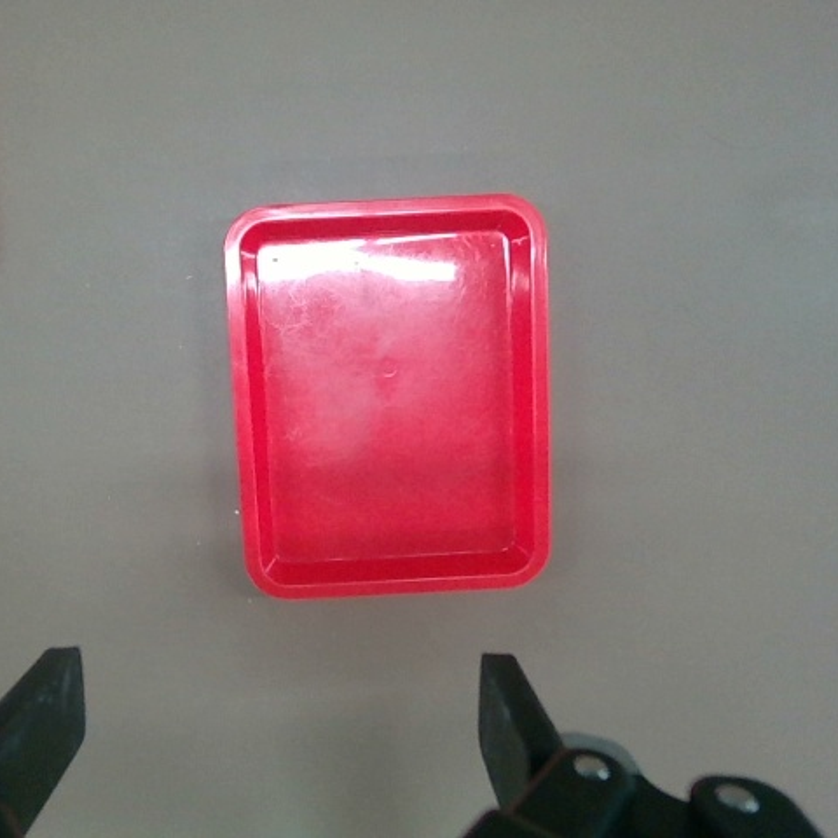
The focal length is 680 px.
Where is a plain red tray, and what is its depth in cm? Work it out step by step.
Position in the image: (388, 318)
Edges: (383, 202), (404, 591)
Span in the image = √((404 − 383)² + (591 − 202)²) = 390 px
Actual span ≈ 32.9 cm
Distance = focal length × actual span / span in the image = 680 × 32.9 / 390 = 57.4 cm
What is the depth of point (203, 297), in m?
0.585
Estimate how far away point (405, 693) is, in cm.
63.1
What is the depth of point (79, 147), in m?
0.569
